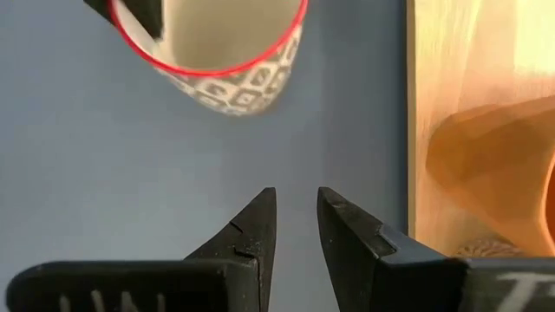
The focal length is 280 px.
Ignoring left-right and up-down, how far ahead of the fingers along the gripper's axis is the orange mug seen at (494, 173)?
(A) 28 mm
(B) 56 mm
A
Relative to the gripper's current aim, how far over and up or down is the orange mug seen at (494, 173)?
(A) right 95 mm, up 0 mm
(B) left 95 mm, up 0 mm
A
